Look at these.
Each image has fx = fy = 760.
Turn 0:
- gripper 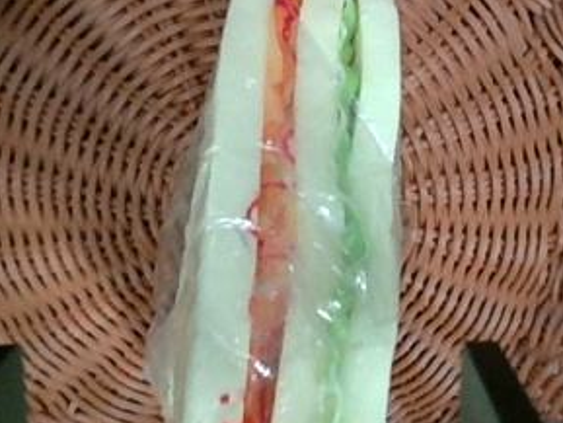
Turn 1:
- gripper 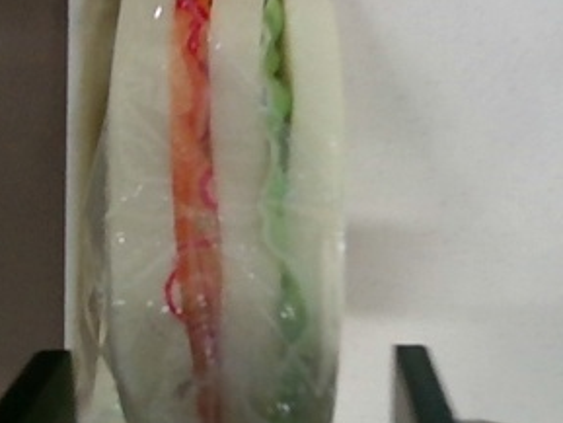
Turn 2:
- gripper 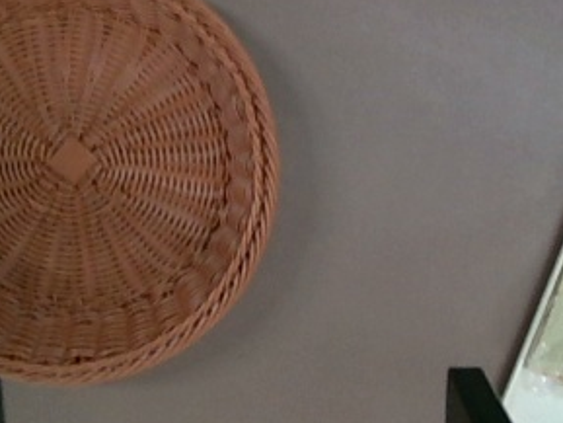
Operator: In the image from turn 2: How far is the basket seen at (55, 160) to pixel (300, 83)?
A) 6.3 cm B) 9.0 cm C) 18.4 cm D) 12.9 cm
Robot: C
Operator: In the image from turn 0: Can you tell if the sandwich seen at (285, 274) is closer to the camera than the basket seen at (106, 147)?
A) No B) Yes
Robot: B
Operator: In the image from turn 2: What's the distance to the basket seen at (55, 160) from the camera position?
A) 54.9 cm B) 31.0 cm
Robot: A
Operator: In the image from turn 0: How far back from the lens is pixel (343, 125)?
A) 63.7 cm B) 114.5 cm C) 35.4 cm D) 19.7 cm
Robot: D
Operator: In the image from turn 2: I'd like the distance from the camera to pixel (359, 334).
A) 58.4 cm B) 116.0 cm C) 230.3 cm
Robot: A
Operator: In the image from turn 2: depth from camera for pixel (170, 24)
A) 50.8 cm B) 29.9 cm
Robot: A
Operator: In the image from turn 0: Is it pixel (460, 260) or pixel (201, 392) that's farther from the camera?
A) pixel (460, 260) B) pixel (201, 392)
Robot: A
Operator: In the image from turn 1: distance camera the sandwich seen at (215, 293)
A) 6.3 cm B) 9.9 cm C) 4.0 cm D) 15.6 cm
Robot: D
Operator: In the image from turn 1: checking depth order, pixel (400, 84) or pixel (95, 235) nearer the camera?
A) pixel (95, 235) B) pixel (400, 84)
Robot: A
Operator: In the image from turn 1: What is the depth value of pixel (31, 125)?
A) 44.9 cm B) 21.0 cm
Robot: B
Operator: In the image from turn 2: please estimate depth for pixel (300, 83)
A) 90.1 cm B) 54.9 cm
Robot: B
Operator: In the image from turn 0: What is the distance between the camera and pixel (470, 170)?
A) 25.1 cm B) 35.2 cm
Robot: A
